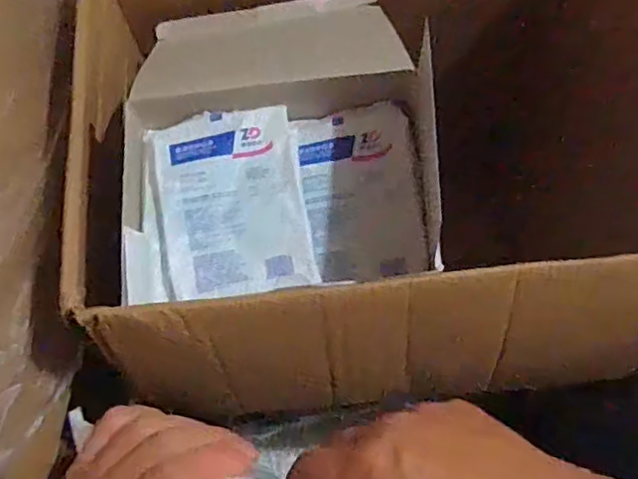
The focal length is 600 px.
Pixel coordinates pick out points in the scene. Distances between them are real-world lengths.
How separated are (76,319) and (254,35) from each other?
16.29 inches

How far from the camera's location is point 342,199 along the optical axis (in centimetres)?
56.0

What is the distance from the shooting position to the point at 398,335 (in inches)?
19.65

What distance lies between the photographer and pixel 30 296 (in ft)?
1.82

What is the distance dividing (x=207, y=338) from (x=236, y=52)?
38.9cm

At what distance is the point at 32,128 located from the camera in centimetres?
59.6

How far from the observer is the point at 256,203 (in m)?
0.53

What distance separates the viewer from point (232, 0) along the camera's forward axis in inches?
27.97

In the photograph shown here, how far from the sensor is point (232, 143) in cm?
54.8

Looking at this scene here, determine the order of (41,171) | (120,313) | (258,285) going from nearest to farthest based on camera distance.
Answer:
(120,313)
(258,285)
(41,171)

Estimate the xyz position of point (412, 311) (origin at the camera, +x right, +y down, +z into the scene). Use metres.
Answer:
(0.075, 0.058, 0.480)

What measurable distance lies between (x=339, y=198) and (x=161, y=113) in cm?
18.3

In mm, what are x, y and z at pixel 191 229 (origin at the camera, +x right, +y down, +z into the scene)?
(-113, -9, 528)

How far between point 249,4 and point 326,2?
92 mm

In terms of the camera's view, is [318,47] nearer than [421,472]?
No

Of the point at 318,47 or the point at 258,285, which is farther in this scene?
the point at 318,47

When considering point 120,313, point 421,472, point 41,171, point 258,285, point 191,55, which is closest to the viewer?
point 421,472

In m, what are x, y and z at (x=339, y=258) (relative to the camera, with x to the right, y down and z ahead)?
(0.019, 0.018, 0.548)

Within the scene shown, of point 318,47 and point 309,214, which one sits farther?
point 318,47

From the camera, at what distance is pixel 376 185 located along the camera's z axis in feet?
1.85

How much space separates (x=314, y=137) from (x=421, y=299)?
0.20m

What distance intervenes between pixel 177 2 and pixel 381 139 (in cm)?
31.2

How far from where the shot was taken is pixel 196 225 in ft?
1.73
